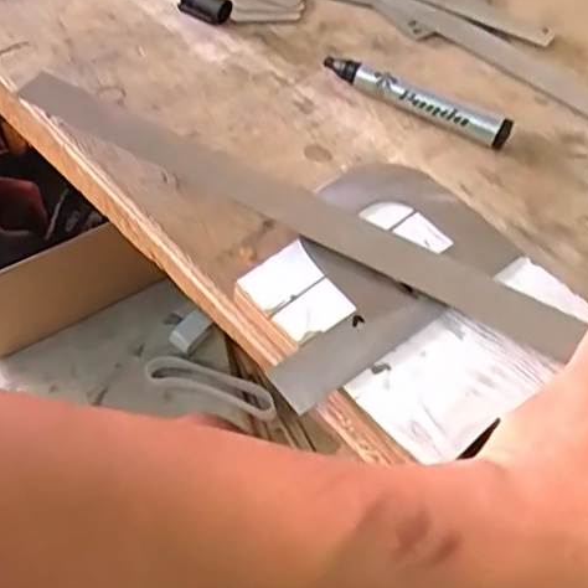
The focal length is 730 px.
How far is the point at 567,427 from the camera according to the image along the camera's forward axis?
0.278 m

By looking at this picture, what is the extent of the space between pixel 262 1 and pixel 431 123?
0.494 feet

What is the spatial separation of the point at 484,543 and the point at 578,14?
41.0 centimetres

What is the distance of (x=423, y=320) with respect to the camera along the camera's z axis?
34.8 cm

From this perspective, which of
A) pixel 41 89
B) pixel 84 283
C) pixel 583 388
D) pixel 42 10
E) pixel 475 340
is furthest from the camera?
pixel 84 283

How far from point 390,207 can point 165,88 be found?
6.41 inches

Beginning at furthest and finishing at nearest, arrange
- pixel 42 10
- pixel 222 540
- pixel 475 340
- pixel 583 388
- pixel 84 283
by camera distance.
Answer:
pixel 84 283
pixel 42 10
pixel 475 340
pixel 583 388
pixel 222 540

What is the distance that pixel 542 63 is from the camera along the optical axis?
48.3cm

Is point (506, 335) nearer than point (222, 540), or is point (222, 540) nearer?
point (222, 540)

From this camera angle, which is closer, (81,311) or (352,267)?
(352,267)

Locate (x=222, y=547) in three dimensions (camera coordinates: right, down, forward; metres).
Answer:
(-0.023, 0.078, 0.240)

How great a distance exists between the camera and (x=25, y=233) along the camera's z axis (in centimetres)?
104.6

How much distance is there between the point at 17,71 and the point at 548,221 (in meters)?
0.334

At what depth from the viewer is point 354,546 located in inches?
9.51

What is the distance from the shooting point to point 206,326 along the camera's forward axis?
3.854 ft

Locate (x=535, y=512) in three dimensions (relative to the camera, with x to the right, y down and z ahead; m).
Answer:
(0.075, 0.068, 0.253)

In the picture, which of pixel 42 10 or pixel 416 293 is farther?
pixel 42 10

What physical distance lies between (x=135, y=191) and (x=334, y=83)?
146 millimetres

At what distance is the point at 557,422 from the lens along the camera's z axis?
0.283m

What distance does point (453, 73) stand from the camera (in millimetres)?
466

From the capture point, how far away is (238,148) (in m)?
0.422

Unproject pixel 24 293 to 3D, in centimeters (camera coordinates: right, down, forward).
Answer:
(-40.3, 0.0, 106.8)

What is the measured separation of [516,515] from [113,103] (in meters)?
0.308
